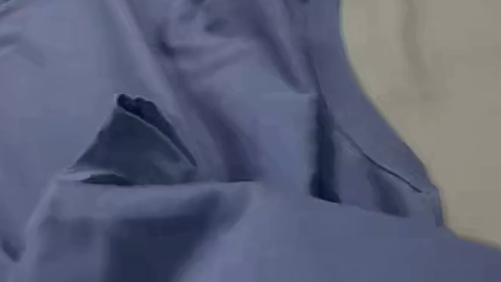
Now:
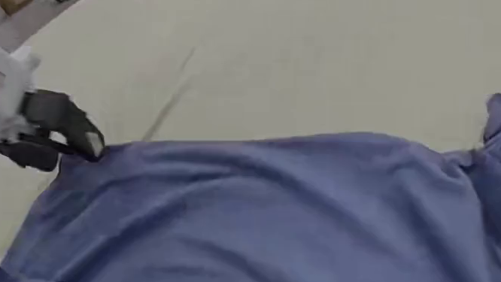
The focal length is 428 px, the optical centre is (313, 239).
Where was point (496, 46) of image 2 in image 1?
out of view
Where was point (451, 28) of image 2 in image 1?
out of view
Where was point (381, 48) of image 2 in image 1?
out of view
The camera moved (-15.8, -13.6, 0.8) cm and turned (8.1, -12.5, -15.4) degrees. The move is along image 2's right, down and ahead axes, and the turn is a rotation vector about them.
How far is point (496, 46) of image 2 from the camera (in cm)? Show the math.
Same point in image 1: out of view, so can't triangulate
Estimated depth ≈ 43.1 cm
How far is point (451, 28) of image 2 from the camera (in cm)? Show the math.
Same point in image 1: out of view, so can't triangulate
Estimated depth ≈ 47.4 cm
